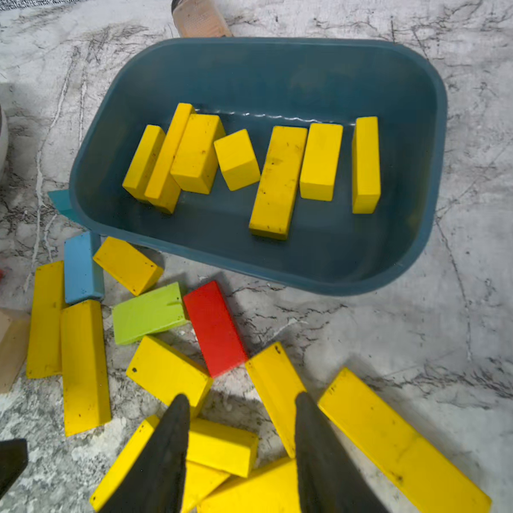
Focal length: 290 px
* **jaw tip to the lime-green block at (x=151, y=314) distance:** 150mm
* **end effector lateral offset to the red block at (x=210, y=317):** 24mm to the left
* **gripper move toward the blue bin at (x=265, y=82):** 18mm to the right; 97mm up; 211mm forward
* **end effector to the long yellow bar at (x=436, y=487) axial:** 24mm
* **the long yellow bar at (x=436, y=487) lateral side relative to the gripper:** right
* **Cam view up-or-down from the tool axis for the long yellow bar at (x=436, y=487):** down
* **the red block at (x=210, y=317) ahead of fingertips along the approach axis:** 108mm
